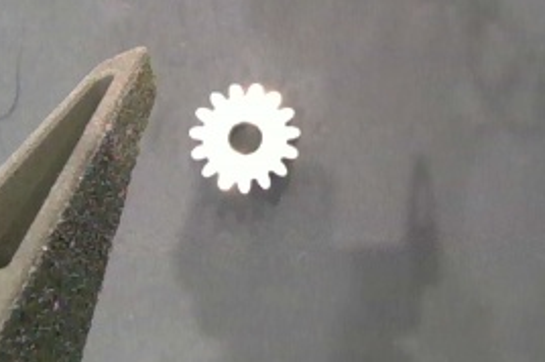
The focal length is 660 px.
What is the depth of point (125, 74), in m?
0.115
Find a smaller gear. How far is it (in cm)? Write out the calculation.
Pixel: (243, 131)
Endpoints: (201, 169), (283, 108)
Size in the image = sqrt((283 - 201)^2 + (169 - 108)^2) = 102 px
Real size: about 4.6 cm
Depth = focal length * real size / size in the image = 660 * 4.6 / 102 = 29.8 cm
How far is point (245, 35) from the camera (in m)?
0.340
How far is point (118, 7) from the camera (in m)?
0.334
